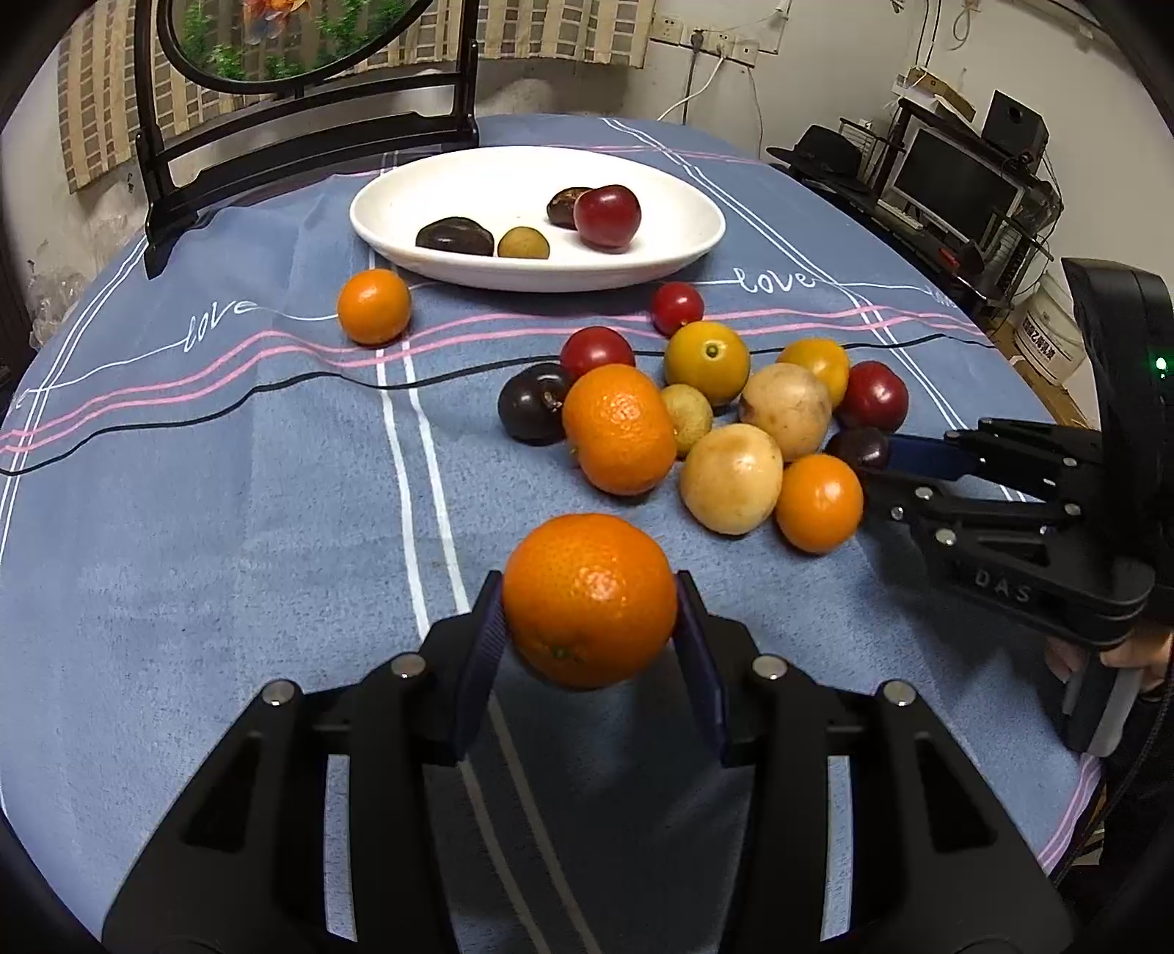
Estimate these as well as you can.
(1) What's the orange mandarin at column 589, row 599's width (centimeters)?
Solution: approximately 4.1 cm
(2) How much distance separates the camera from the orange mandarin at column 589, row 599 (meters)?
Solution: approximately 0.094 m
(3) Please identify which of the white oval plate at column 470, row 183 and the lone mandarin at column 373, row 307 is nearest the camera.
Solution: the lone mandarin
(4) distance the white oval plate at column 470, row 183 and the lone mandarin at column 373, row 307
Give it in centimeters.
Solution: approximately 20.7 cm
